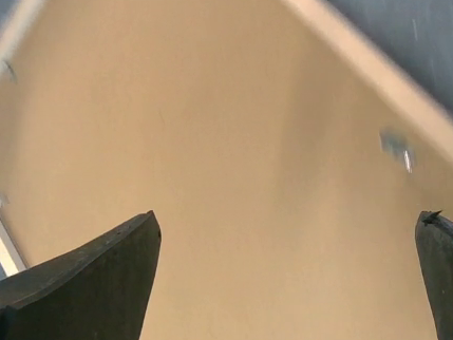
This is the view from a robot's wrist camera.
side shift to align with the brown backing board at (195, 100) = left: 2.6 in
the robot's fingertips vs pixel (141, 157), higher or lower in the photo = lower
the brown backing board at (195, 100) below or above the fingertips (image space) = above
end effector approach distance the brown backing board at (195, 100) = 6.3 in
